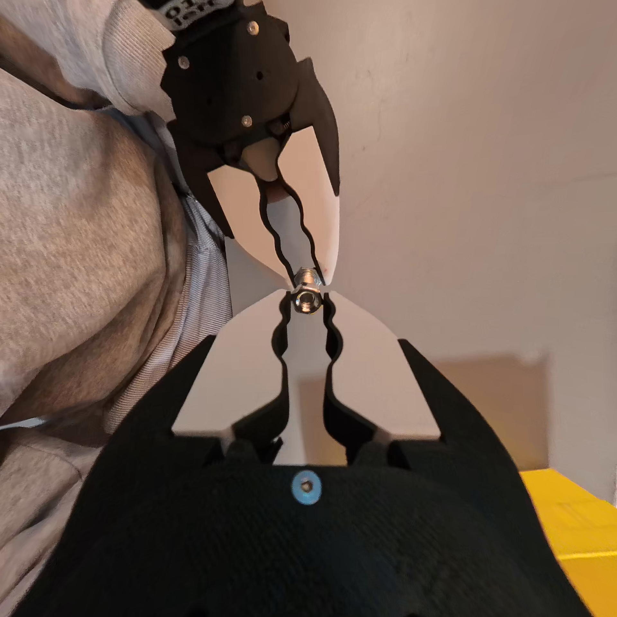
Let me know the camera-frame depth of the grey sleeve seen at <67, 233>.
0.212 meters
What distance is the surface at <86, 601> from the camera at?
0.038 meters
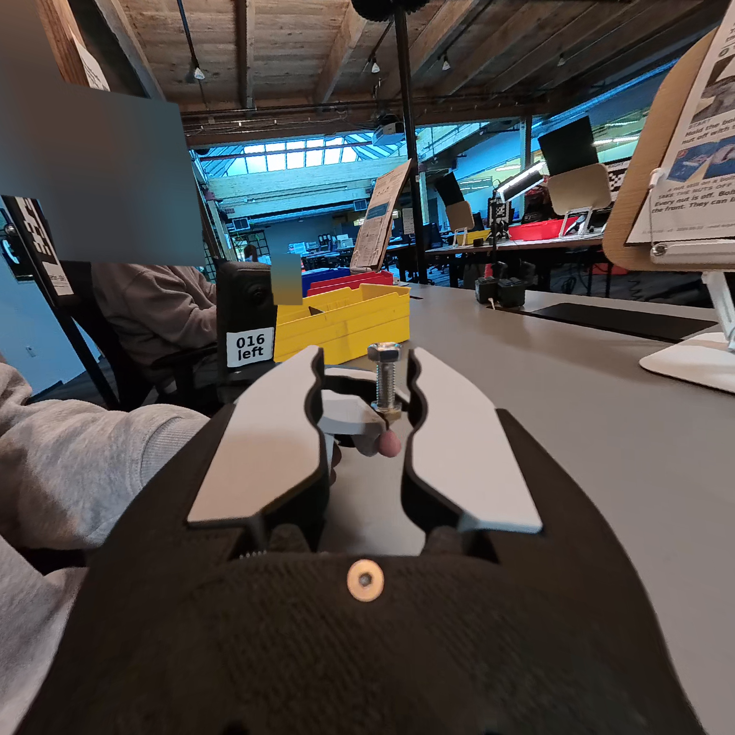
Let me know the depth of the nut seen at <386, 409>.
0.159 meters
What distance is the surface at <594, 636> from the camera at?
0.048 meters
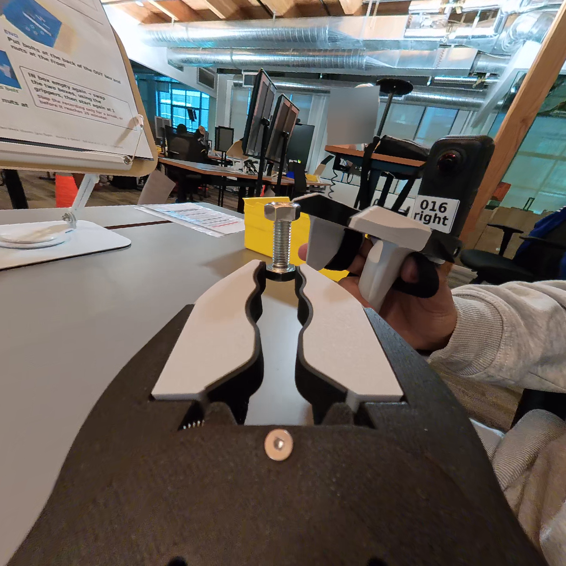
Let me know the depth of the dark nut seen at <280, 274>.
0.130 meters
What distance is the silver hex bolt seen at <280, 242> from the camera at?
0.127 meters
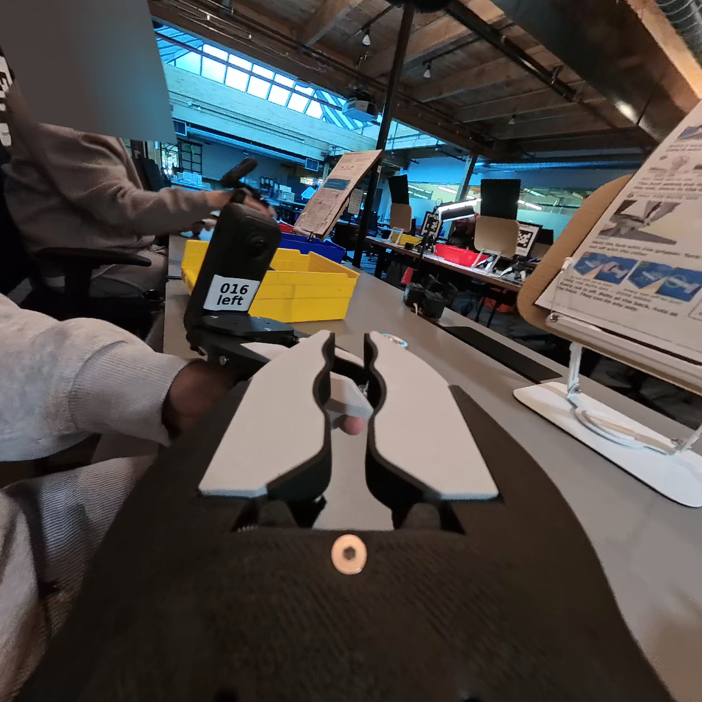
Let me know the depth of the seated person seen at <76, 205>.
0.744 meters
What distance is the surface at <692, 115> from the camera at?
0.387 meters
